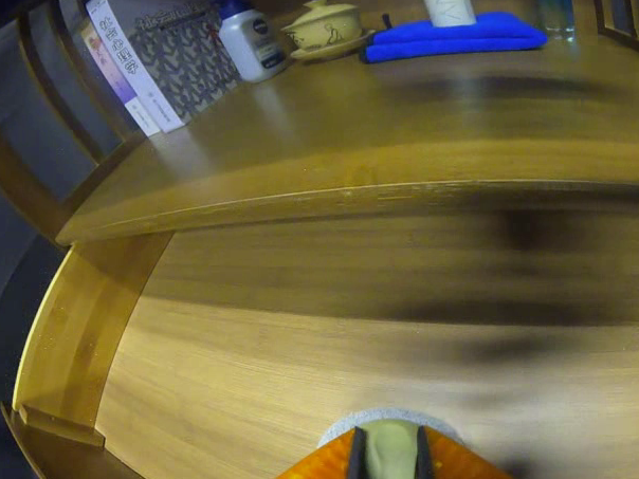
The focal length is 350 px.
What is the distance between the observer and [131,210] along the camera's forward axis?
218mm

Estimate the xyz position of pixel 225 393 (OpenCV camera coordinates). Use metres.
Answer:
(-0.072, 0.121, 0.218)

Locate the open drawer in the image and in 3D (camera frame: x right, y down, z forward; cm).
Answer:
[378, 369], at (3.3, 8.8, 18.9)

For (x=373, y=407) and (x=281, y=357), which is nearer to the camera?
(x=373, y=407)

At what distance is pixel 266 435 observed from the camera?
7.20 inches

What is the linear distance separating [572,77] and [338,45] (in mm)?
211

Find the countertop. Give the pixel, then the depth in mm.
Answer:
(441, 147), 132 mm

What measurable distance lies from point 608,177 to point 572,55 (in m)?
0.196

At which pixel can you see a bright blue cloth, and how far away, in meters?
(454,37), 0.213 meters

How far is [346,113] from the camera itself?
0.620 ft

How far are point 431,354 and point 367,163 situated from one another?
0.128 meters

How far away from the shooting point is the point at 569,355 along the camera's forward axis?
0.477ft

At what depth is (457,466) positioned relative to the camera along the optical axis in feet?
0.275

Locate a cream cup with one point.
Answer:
(324, 29)

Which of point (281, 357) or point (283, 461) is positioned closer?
point (283, 461)

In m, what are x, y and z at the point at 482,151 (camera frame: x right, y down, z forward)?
(0.061, -0.042, 0.121)

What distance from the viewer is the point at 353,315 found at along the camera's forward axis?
8.85 inches

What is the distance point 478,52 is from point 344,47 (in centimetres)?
12.6

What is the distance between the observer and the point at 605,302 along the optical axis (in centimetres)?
15.7

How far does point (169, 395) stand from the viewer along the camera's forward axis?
0.236 meters

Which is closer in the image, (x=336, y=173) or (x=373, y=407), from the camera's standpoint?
(x=336, y=173)
